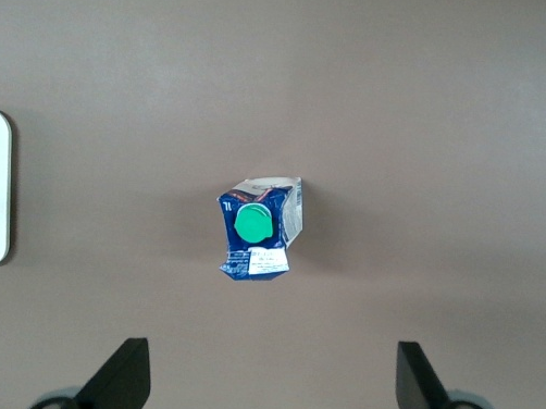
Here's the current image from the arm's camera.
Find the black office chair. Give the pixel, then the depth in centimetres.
not found
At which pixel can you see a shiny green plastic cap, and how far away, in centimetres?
253,224, 36.6 cm
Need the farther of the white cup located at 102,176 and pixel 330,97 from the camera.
not found
